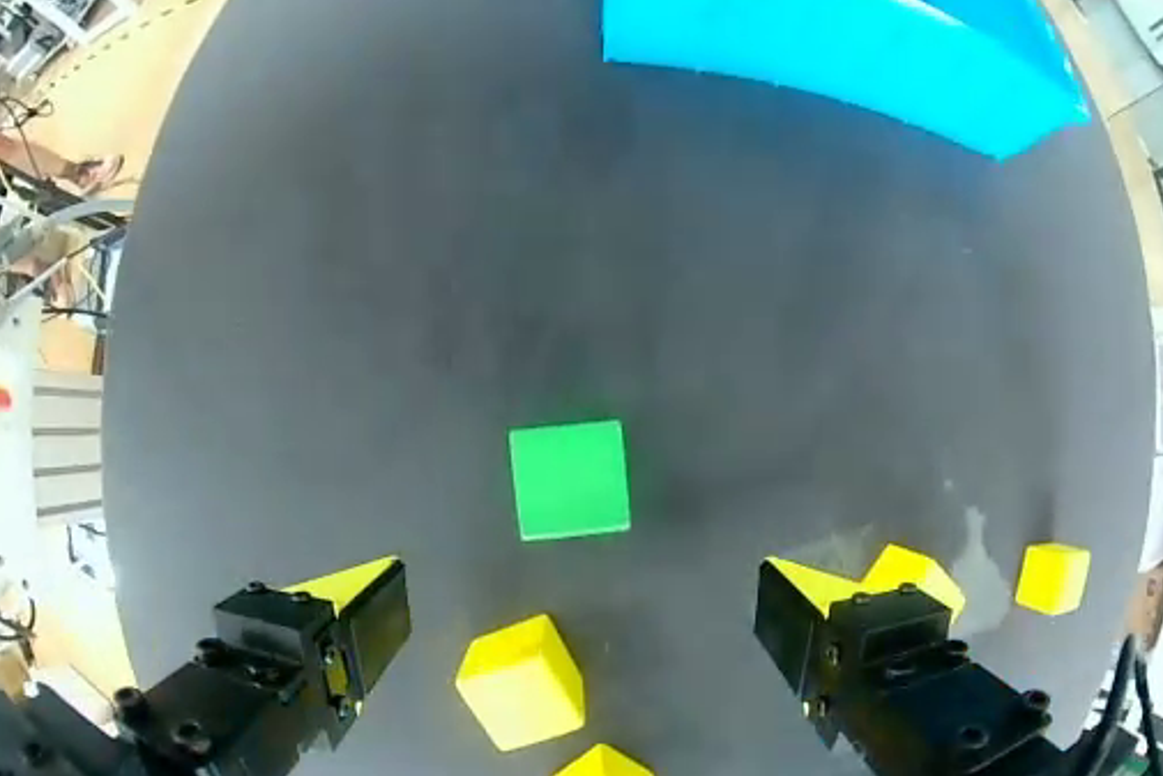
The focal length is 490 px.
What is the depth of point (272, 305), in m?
0.156
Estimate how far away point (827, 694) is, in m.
0.068
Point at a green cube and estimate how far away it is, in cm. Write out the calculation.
Location: (572, 493)
Endpoints: (515, 485), (625, 476)
Span in the image = √((625 − 515)² + (485 − 476)²) = 110 px
Real span ≈ 2.9 cm
Distance = focal length × real span / span in the image = 490 × 2.9 / 110 = 12.9 cm
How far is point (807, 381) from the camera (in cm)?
15.7
